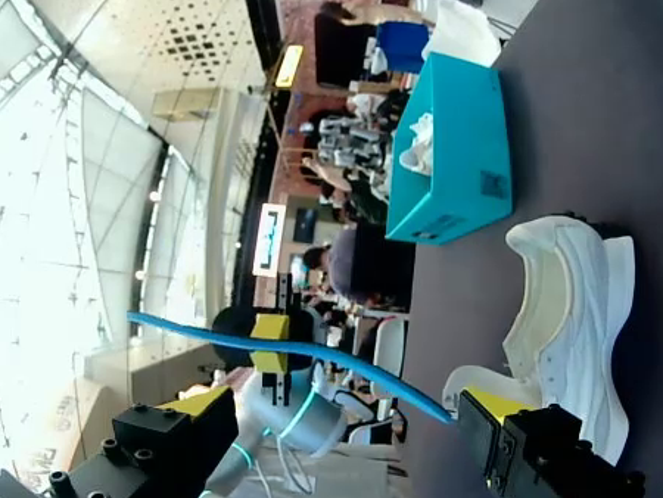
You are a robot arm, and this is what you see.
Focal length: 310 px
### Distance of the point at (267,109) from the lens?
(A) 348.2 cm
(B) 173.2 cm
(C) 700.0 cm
(C)

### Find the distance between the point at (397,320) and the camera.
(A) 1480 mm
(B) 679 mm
(A)

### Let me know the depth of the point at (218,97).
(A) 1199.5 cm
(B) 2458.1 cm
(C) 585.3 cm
(C)

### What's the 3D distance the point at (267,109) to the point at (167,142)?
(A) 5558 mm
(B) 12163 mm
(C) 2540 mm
(C)

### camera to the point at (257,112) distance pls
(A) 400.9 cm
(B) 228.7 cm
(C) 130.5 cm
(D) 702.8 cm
(D)

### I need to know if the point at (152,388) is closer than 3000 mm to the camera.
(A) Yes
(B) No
(B)

